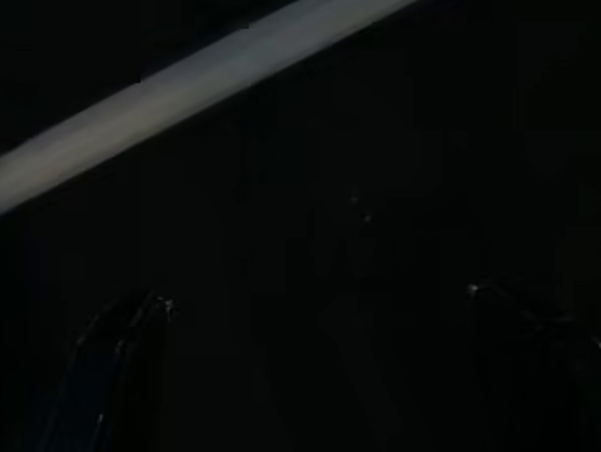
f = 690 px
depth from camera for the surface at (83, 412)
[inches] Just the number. 3.0
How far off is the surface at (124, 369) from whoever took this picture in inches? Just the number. 3.3
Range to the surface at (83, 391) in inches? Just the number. 3.1
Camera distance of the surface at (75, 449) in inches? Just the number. 2.8
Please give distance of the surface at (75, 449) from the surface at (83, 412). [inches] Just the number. 0.2
